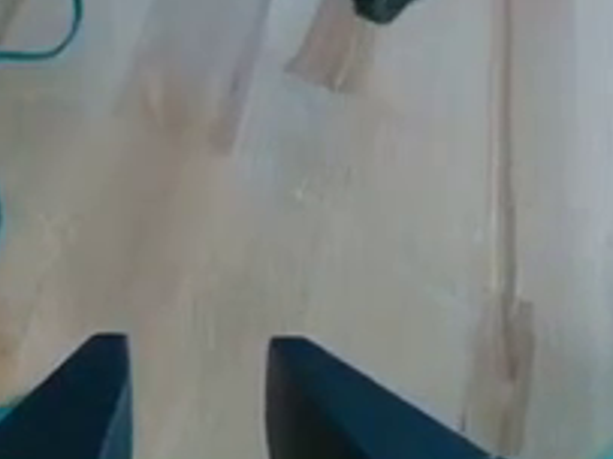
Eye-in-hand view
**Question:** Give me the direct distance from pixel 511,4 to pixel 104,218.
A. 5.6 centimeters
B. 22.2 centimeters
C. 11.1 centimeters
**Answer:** B

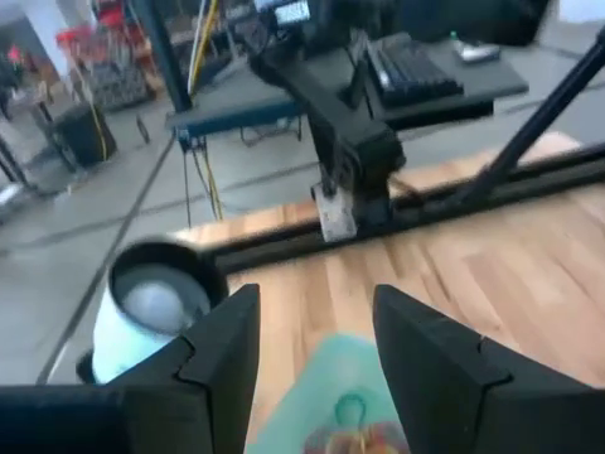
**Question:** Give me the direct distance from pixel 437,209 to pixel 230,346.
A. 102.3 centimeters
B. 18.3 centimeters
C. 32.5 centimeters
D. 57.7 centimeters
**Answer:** D

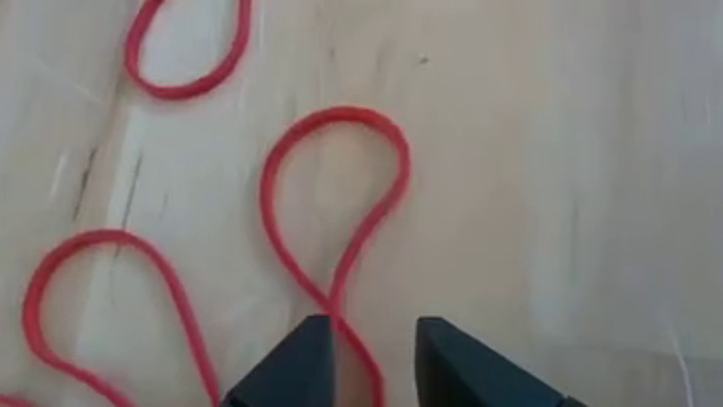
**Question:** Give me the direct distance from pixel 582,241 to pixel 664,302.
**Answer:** 1.7 centimeters

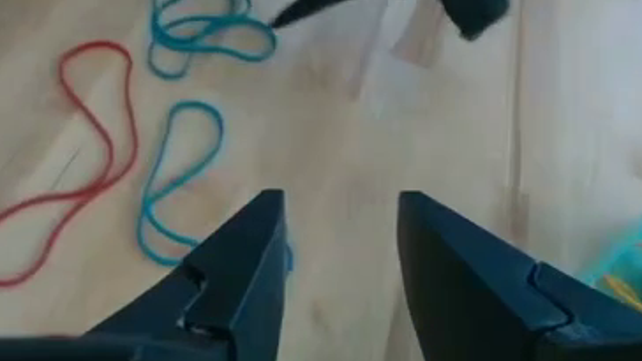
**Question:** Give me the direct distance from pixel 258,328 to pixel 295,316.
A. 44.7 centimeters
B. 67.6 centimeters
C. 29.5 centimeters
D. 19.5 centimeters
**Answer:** D

